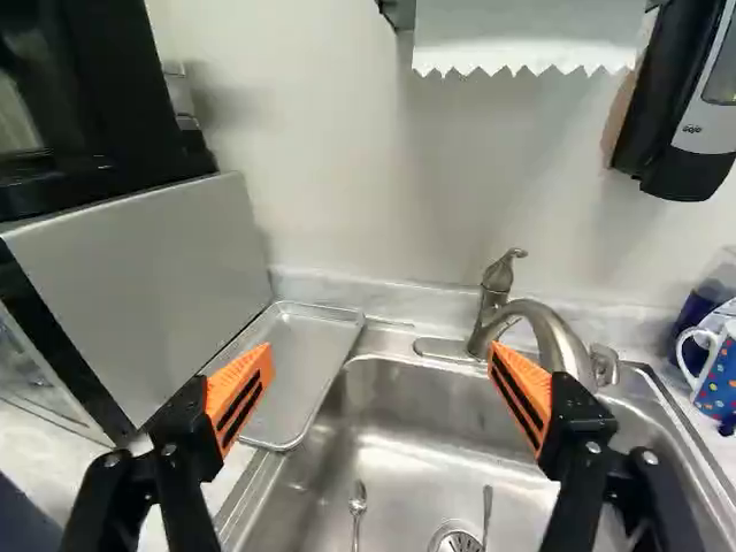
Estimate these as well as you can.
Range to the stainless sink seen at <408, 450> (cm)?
About 57.4 cm.
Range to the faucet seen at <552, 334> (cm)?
About 29.3 cm.
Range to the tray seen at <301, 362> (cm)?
About 53.5 cm.
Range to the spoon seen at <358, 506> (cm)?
About 49.8 cm.
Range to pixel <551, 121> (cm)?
About 42.0 cm.
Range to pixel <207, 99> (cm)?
About 52.6 cm.
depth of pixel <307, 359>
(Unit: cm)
About 54.3 cm.
